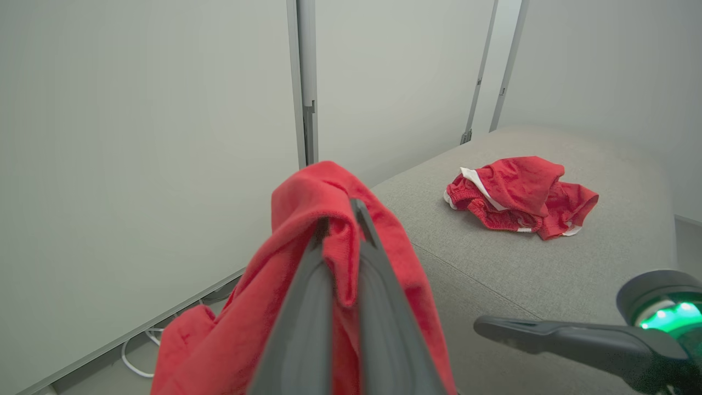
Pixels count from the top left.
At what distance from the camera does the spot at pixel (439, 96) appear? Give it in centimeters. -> Close to 118.7 centimetres.
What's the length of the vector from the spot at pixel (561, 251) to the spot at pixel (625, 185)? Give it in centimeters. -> Around 41.1 centimetres, point to point.
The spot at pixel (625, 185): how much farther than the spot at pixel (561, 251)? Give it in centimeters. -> 21.5 centimetres farther.
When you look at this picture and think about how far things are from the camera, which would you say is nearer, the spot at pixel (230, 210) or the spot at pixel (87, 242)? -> The spot at pixel (87, 242), it seems.
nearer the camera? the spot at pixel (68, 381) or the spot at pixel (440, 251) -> Should be the spot at pixel (440, 251).
